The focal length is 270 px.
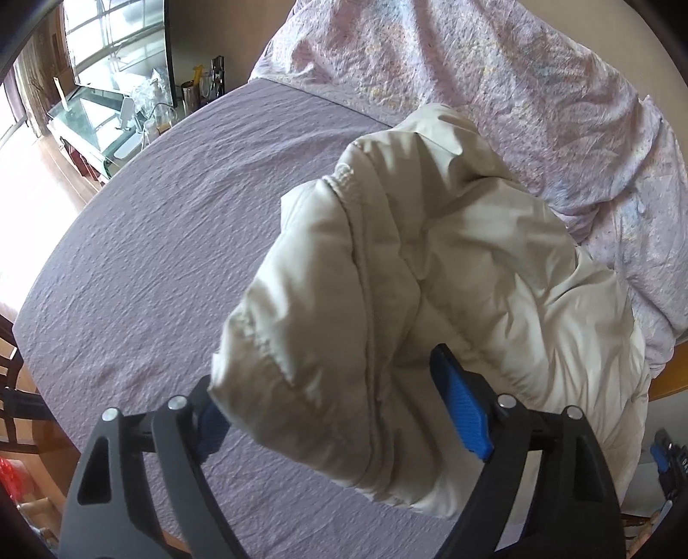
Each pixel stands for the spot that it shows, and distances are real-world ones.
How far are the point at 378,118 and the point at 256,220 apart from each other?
219 millimetres

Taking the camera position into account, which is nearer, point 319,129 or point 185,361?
point 185,361

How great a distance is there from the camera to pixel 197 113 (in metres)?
0.24

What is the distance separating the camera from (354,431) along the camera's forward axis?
8.4 cm

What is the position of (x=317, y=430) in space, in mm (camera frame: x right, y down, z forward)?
(-8, 48, 76)

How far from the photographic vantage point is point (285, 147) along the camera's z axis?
0.24 m

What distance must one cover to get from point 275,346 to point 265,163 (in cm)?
21.1

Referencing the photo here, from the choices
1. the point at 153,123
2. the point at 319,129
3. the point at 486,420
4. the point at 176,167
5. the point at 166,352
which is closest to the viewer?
the point at 486,420

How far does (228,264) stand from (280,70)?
0.34 m

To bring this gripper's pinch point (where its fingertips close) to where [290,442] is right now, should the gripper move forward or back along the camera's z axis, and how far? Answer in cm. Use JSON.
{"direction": "back", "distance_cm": 5.8}

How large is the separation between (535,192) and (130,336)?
49.2 cm

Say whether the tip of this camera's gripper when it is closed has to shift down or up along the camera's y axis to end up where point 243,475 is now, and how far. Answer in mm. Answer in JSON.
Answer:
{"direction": "down", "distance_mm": 96}

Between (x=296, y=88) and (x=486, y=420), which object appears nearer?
(x=486, y=420)

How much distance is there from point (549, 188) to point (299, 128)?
0.35 metres

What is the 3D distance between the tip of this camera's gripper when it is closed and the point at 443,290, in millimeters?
63

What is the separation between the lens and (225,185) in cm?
21.1

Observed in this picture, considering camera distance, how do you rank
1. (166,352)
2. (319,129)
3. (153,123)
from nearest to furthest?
(166,352), (319,129), (153,123)

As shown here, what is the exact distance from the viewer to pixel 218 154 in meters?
0.22

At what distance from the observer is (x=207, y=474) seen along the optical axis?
0.414 feet

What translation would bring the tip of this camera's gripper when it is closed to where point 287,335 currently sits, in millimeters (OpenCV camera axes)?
(-16, -19, -56)

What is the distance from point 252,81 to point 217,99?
0.07 meters

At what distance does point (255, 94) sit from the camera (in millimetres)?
276

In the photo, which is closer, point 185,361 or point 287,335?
point 287,335

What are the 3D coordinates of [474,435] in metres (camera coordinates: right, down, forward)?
(0.041, 0.048, 0.065)

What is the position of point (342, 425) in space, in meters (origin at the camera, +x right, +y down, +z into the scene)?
(0.000, 0.049, 0.081)

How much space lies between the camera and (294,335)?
0.08 m

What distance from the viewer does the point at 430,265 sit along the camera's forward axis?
13.8 cm
